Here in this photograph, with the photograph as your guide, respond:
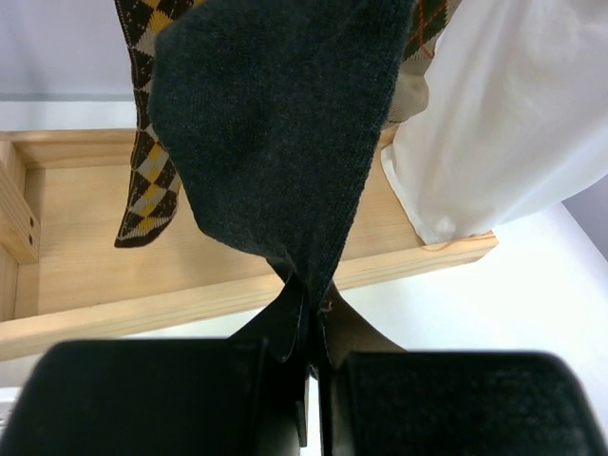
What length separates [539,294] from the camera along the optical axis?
52.8cm

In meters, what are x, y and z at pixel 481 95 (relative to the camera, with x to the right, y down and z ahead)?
(0.204, -0.157, 0.435)

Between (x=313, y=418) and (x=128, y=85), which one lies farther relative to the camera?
(x=128, y=85)

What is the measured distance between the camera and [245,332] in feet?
0.279

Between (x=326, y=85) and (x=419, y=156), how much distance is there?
1.567 ft

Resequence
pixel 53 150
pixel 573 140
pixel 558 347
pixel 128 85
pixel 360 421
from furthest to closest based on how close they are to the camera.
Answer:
pixel 128 85 → pixel 558 347 → pixel 53 150 → pixel 573 140 → pixel 360 421

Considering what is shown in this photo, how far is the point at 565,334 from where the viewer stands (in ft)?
1.640

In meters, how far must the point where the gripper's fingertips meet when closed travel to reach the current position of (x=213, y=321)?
0.275

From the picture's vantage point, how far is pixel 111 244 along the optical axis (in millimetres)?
406

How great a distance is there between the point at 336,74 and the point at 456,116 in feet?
1.436

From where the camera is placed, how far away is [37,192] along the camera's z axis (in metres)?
0.416

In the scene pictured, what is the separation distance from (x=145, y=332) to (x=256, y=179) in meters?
0.319

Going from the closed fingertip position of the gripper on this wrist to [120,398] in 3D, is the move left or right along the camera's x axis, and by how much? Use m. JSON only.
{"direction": "left", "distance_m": 0.017}

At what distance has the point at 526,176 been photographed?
1.295 ft

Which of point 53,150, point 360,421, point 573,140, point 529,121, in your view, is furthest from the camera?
point 53,150

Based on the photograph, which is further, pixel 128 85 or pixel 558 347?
pixel 128 85

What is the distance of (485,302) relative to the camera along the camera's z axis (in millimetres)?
496

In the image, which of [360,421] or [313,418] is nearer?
[360,421]

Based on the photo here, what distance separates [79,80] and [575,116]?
613 mm

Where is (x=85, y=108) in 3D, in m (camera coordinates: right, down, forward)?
(-0.310, -0.166, 0.510)

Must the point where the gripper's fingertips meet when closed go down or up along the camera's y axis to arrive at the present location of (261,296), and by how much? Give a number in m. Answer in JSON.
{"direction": "down", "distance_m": 0.052}

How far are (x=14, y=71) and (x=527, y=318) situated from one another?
76.2 cm

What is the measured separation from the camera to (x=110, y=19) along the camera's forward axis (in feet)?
1.548

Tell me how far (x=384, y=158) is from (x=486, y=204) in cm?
19.7

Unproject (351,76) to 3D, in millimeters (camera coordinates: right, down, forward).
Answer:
(9, -33, 80)

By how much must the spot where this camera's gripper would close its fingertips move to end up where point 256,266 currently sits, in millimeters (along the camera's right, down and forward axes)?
(-63, 25, 287)

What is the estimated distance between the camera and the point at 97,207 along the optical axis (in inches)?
16.79
